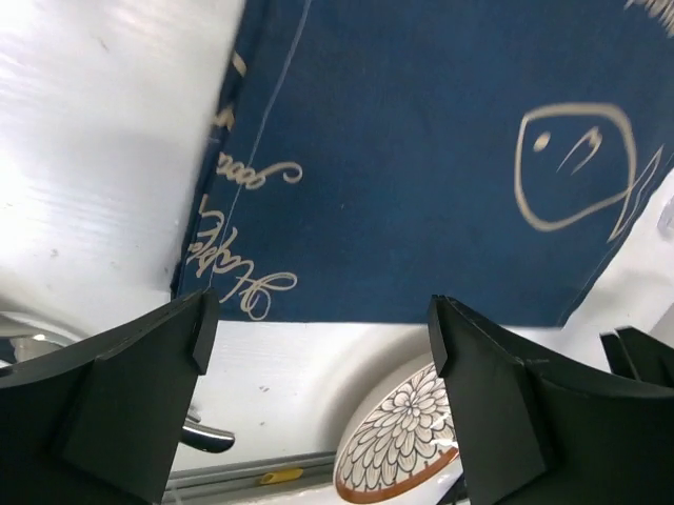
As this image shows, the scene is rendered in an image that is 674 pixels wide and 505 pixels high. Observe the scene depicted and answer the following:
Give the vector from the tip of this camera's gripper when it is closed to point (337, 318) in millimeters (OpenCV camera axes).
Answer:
(6, 28, 152)

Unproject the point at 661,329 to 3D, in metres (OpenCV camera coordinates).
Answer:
(0.574, 0.130, 0.722)

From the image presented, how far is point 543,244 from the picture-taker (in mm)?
388

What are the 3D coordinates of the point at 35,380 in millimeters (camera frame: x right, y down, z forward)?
(-52, 21, 70)

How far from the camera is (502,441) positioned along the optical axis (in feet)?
0.293

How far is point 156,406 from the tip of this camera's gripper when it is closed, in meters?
0.063

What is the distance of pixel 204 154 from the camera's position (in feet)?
0.657

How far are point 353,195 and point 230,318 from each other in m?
0.107

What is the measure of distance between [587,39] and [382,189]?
17.9cm

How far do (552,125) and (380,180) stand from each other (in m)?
0.152

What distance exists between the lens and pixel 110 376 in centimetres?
8.7

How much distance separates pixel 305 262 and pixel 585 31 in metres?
0.243

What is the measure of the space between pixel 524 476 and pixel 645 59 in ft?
1.223

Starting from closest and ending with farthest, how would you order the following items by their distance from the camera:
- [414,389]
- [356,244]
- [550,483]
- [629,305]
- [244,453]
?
[550,483] → [356,244] → [244,453] → [414,389] → [629,305]

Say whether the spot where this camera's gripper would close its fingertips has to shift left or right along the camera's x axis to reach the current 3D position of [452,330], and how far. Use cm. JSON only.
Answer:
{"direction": "right", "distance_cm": 4.2}

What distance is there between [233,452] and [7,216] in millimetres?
242

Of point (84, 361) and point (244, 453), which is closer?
point (84, 361)

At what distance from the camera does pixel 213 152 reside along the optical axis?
0.201 m

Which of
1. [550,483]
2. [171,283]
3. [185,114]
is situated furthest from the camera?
[171,283]

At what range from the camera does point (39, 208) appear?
7.04 inches

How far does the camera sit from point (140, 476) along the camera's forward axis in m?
0.101

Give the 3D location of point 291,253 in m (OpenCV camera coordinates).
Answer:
(-0.028, -0.002, 0.252)

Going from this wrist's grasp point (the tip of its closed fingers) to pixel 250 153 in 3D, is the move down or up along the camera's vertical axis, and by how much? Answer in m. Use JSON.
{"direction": "up", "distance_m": 0.069}

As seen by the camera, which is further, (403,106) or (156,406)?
(403,106)

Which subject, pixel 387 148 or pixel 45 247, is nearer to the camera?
pixel 45 247

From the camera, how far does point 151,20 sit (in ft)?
0.537

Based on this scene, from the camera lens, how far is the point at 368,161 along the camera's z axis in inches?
9.66
